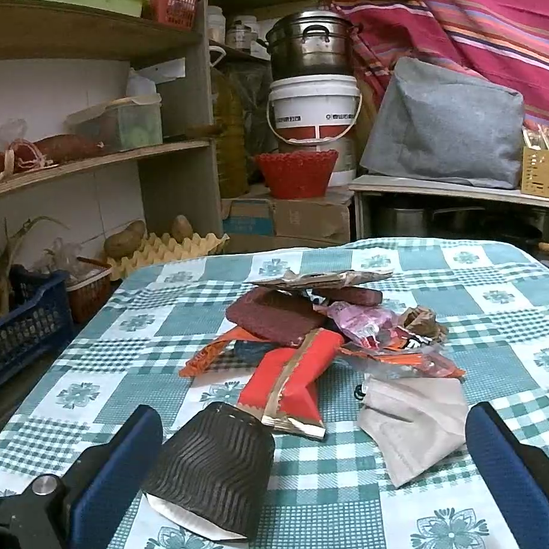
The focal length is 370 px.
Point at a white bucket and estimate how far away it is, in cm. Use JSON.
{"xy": [315, 109], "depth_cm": 102.5}
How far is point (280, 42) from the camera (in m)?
0.953
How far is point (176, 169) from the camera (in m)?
0.918
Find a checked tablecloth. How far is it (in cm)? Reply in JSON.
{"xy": [342, 529], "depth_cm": 19.0}
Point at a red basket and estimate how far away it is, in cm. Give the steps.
Location: (297, 172)
Opposite edges: (262, 174), (331, 174)
Size in pixels = 331 - 262 = 69 px
Real size: about 18.7 cm
Depth = focal length * real size / size in pixels = 370 * 18.7 / 69 = 100.3 cm
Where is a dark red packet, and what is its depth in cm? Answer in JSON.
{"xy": [273, 313], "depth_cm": 33.9}
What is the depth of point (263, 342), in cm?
33.1
